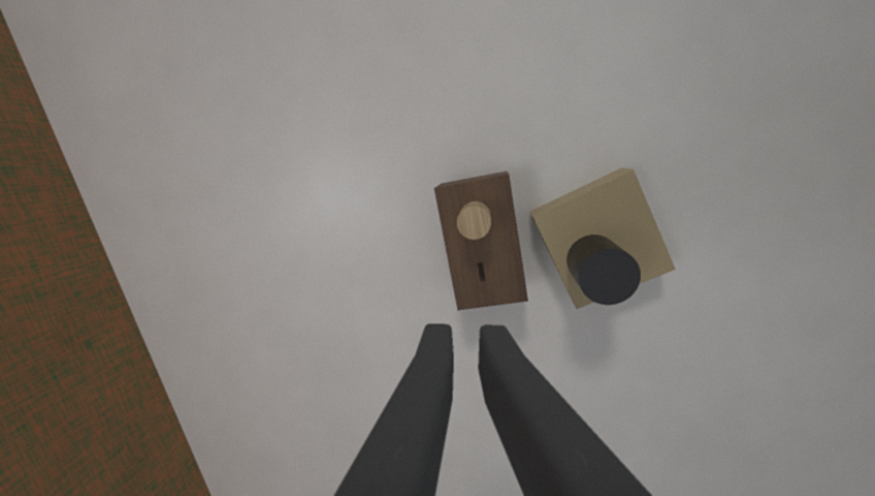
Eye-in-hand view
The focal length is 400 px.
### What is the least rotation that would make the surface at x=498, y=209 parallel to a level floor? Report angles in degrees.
0

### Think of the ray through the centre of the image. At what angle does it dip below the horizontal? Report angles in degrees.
74

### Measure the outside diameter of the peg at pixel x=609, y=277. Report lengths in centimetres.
3.7

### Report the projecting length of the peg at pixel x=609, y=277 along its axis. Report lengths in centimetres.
4.3

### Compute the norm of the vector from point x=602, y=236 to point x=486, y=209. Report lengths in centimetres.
9.0

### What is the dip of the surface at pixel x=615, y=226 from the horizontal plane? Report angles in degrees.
0

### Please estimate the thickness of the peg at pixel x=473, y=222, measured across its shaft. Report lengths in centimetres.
2.2

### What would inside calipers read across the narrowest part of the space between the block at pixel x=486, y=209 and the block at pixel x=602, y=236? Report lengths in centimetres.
1.3

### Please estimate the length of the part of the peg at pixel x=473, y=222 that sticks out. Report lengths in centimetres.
2.3

